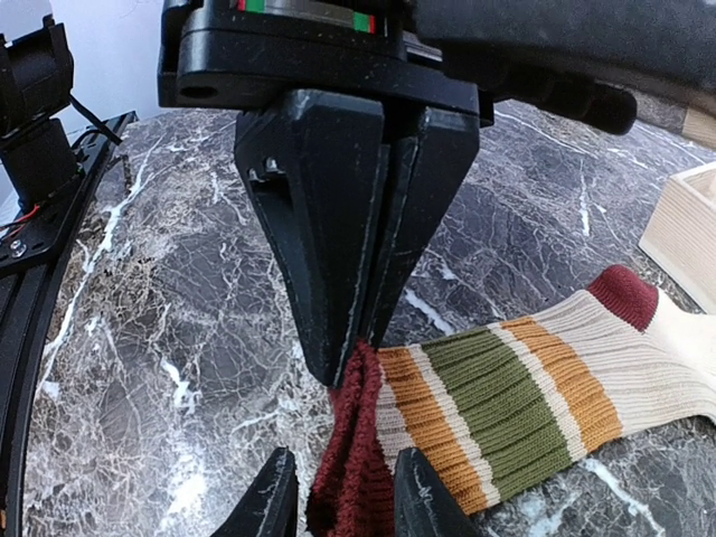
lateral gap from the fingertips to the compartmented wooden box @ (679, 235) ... right: 7.5 in
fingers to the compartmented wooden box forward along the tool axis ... 3.7 in
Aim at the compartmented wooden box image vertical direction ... up
